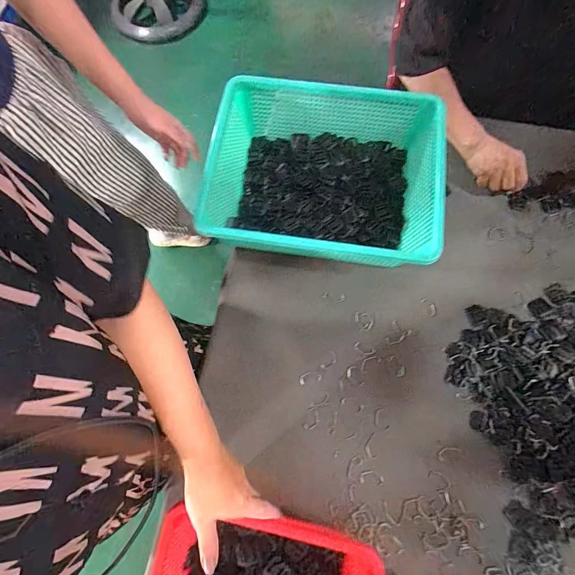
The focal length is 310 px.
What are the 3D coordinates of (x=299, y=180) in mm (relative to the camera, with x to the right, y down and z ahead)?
(24, -208, 610)

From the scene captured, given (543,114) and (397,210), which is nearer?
(397,210)

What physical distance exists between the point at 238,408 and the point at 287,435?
0.296ft

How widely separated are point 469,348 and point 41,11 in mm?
768

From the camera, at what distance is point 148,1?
156.0 centimetres

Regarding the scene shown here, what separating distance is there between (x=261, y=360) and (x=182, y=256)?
2.790 feet

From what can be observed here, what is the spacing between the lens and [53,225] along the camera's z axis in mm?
196

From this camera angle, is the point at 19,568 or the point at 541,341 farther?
the point at 541,341

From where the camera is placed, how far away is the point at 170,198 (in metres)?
0.864

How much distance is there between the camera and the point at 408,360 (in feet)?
1.777

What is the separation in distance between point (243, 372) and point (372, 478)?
0.267m

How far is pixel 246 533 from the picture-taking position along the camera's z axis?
46.2 cm

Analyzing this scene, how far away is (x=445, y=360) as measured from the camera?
54.1 cm

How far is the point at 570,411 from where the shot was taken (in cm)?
49.4

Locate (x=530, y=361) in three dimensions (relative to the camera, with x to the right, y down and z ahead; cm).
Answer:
(40.3, 12.3, 52.3)

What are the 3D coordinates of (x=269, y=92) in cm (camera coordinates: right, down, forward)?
(-3.3, -35.8, 57.7)

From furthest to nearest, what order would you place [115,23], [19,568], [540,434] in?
1. [115,23]
2. [540,434]
3. [19,568]

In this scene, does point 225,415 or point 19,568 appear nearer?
point 19,568

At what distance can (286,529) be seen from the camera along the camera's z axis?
38.6cm

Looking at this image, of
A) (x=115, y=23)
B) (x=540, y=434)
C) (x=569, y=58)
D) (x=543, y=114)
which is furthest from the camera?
(x=115, y=23)

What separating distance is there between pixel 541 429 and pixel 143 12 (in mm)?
2269

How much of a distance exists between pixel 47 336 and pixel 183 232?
826mm

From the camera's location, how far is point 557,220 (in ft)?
2.035
